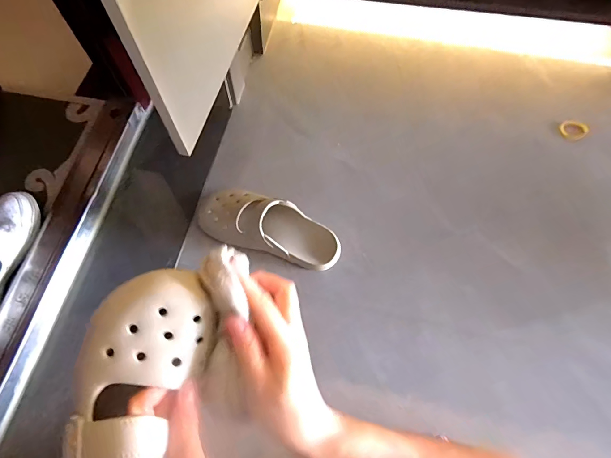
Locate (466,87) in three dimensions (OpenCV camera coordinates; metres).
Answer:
(0.347, -0.310, 0.810)

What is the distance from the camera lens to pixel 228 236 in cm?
61.0

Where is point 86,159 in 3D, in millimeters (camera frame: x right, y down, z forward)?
(-444, -140, 666)

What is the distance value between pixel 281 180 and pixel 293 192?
0.036 m

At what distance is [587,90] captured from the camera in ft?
2.647

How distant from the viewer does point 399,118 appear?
78.7cm

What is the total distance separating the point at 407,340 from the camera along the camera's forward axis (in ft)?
1.944

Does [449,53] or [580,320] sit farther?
[449,53]

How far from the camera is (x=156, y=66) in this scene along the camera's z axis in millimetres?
384

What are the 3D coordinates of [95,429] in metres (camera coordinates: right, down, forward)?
(-0.156, 0.149, 0.245)

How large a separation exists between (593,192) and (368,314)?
54.0 cm

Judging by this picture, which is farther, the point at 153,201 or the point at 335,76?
the point at 335,76

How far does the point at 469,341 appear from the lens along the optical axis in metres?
0.601

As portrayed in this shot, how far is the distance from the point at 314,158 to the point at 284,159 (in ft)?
0.199

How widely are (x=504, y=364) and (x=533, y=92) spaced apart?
0.583 meters

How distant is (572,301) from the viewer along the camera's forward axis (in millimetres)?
636

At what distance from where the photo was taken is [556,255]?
0.648m

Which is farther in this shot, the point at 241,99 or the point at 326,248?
the point at 241,99

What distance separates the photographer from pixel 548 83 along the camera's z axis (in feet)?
2.682

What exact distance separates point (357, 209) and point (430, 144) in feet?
0.769

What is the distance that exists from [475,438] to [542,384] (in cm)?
14.1

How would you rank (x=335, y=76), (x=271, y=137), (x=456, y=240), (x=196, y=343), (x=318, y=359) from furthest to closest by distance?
(x=335, y=76) → (x=271, y=137) → (x=456, y=240) → (x=318, y=359) → (x=196, y=343)

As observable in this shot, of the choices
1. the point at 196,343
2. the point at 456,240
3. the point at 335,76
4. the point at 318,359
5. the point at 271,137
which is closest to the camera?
the point at 196,343
